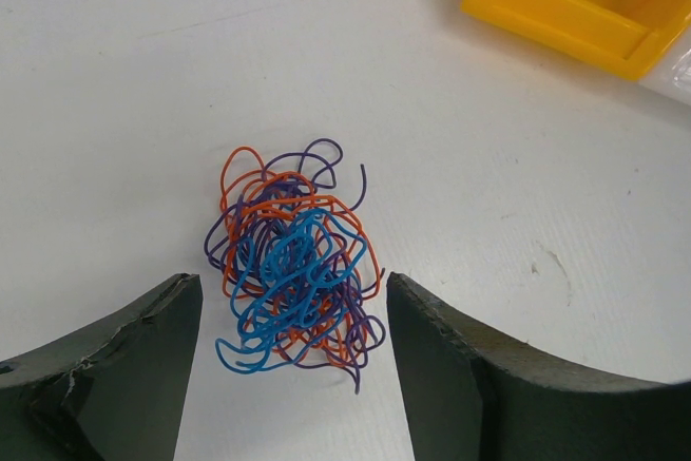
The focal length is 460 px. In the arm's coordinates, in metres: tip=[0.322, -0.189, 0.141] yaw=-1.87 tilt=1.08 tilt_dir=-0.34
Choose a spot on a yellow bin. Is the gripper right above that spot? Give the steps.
Yellow bin: at (609, 15)
Going straight down, the gripper lands at: (277, 299)
Error right in the picture ~ 0.200 m
Error up in the picture ~ 0.169 m
Picture right, in the arm's axes = (cos(yaw), sin(yaw)) = (cos(-1.87), sin(-1.87)) = (-0.295, -0.956)
Picture up, in the arm's axes = (-sin(yaw), cos(yaw)) = (0.956, -0.295)
Move = error right * picture right + error up * picture up = 0.200 * (-0.295, -0.956) + 0.169 * (0.956, -0.295) = (0.103, -0.241) m
Target = tip + move = (0.322, -0.189) + (0.103, -0.241) = (0.425, -0.430) m
Distance to move = sqrt(0.103**2 + (-0.241)**2) = 0.262 m
Lined up (within 0.02 m)? 0.262 >= 0.02, so no
